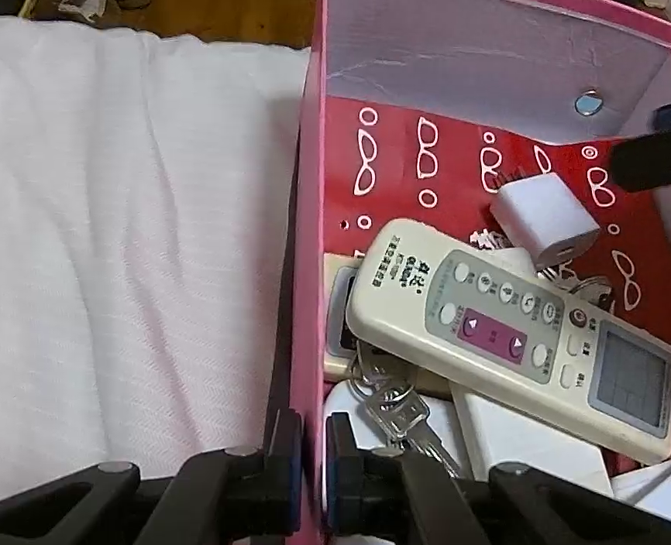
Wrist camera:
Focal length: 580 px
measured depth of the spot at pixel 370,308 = 206 mm
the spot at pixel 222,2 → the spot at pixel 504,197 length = 1071 mm
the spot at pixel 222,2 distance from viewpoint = 1145 mm
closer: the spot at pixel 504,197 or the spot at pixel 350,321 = the spot at pixel 350,321
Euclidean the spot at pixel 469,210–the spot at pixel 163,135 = 181 mm
